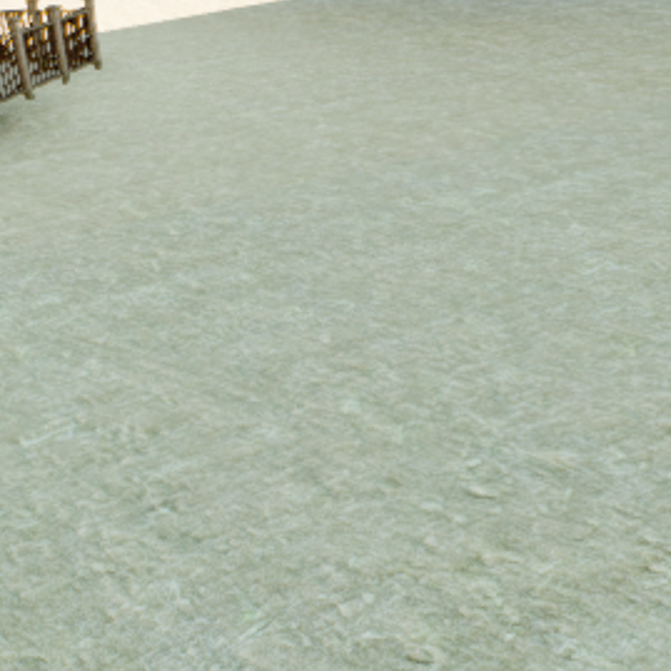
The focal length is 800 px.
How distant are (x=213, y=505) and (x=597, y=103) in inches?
297

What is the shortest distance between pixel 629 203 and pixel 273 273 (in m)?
2.93

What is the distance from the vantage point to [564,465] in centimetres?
372

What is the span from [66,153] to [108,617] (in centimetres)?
666

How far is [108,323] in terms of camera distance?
4.99 meters

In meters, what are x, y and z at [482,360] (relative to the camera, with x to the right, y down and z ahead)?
(0.78, 0.16, 4.54)

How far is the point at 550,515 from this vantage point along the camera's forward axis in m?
3.42

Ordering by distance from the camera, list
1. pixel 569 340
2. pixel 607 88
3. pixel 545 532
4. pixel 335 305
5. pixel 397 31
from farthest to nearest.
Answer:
pixel 397 31, pixel 607 88, pixel 335 305, pixel 569 340, pixel 545 532

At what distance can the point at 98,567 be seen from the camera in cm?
309

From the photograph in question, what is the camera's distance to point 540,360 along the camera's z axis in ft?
14.9

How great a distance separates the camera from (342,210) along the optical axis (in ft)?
21.9

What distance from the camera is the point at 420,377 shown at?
4.38m

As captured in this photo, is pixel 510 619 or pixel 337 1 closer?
pixel 510 619

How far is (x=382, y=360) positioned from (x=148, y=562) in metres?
1.91

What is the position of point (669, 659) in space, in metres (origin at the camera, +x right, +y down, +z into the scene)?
(1.11, 1.11, 2.78)

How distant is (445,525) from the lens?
335 centimetres

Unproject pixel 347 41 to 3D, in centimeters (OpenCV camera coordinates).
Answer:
(10, -474, 1361)

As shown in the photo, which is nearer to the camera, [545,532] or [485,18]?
[545,532]

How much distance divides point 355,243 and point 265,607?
3.58m

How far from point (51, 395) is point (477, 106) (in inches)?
266

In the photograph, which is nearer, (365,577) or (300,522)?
(365,577)

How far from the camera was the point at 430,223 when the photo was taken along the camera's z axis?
20.9 ft

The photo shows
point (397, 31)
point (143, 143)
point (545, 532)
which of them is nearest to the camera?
point (545, 532)
